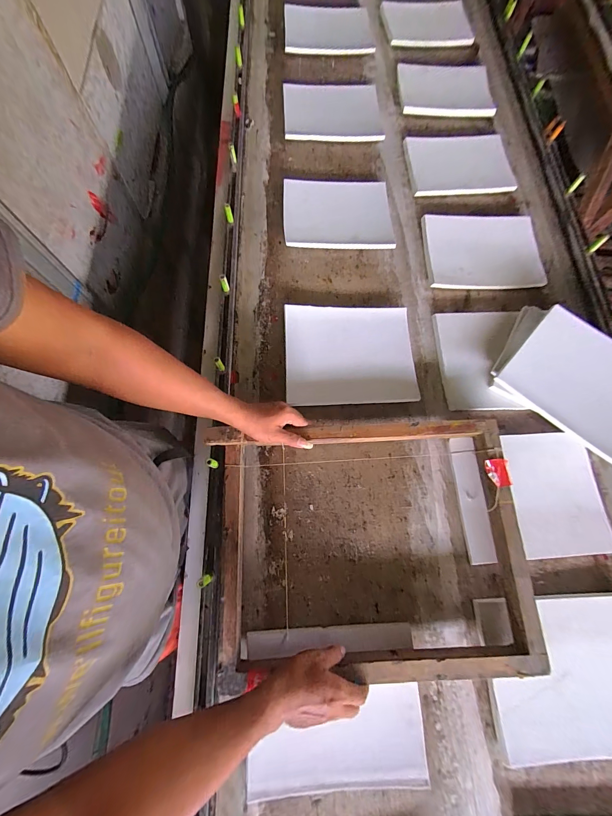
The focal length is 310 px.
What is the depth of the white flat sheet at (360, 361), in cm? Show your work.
Opposite edges: (285, 355), (412, 355)
Physical size ≈ 27.3 cm
Size in the image = 412 − 285 = 127 px
Distance = focal length × physical size ÷ size in the image = 310 × 27.3 ÷ 127 = 66.6 cm
